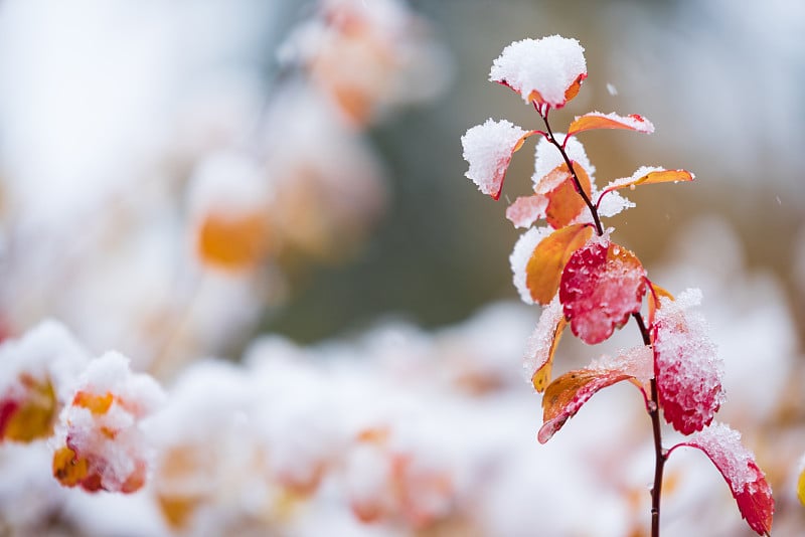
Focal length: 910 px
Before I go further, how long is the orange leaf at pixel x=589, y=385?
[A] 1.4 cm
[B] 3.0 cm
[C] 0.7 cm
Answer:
B
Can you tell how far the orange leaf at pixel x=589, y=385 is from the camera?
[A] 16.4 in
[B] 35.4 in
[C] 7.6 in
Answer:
C
